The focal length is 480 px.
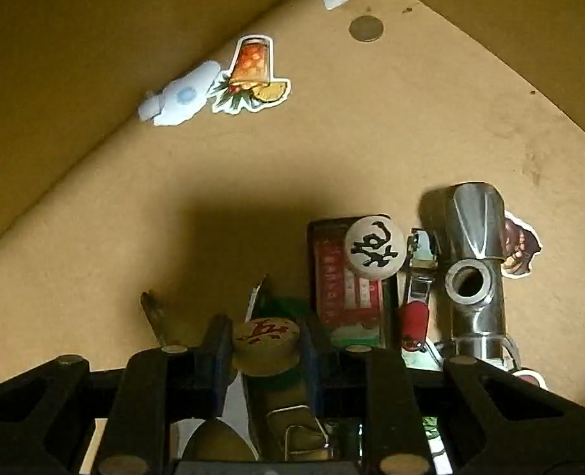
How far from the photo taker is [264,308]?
0.727 feet

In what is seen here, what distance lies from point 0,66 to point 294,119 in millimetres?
149

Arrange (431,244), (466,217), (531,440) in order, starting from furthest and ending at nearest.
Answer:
1. (431,244)
2. (466,217)
3. (531,440)

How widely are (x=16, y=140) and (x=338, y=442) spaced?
0.689ft

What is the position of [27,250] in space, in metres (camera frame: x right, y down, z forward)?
(-0.157, 0.010, 0.255)

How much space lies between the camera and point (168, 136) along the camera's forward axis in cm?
25.8

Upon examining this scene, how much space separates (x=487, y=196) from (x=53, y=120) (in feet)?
0.694

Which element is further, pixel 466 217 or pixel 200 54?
pixel 200 54

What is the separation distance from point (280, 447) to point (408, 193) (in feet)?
0.433

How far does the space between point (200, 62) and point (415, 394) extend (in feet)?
0.771

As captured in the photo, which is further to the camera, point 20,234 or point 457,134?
point 20,234

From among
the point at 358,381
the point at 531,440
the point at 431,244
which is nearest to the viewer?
the point at 531,440

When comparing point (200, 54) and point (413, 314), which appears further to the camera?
point (200, 54)

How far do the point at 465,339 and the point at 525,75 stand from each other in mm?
148

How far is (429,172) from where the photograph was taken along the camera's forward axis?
0.228m

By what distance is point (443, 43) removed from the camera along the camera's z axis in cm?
24.7

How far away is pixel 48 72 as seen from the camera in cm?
19.4

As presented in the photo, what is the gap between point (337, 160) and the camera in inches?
9.37

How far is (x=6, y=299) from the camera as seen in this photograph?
24.9cm

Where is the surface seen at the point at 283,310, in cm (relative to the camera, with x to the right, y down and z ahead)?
(-0.4, 3.2, 21.2)

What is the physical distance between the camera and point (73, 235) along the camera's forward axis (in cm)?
25.2

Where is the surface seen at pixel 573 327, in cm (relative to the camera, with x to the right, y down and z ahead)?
(13.2, 4.3, 19.5)

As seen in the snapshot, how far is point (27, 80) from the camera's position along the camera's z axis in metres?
0.188
